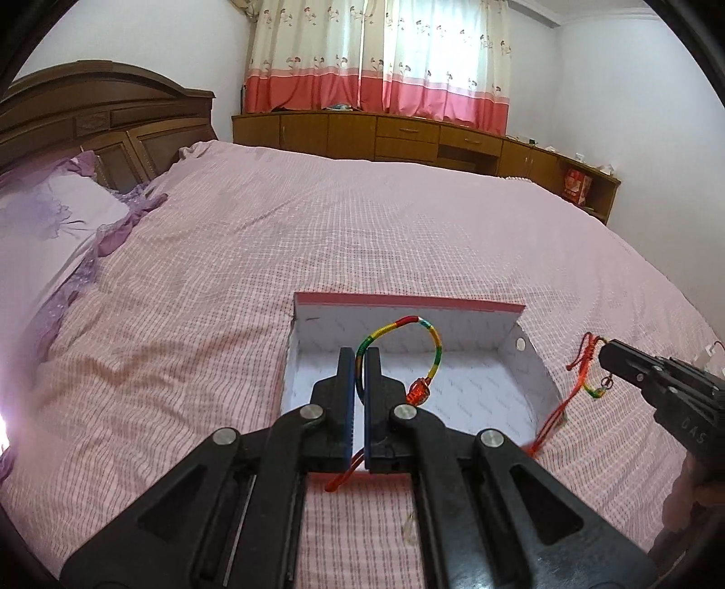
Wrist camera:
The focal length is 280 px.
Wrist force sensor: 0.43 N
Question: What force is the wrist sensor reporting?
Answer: The wrist sensor is reporting 0.43 N.

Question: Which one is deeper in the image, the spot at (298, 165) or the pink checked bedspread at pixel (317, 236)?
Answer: spot at (298, 165)

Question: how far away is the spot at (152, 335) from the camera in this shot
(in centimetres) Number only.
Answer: 27.2

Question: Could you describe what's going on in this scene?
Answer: A black gripper reaches over a bed with a pink checked cover, where a white box with a red edge sits. A multicoloured braided loop with red cord is at the gripper's fingers, and a similar one hangs near another black gripper on the right. Behind the bed are a dark wooden headboard, a long low wooden cabinet and a curtained window.

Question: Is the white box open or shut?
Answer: Open

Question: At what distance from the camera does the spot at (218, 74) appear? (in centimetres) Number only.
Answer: 131.8

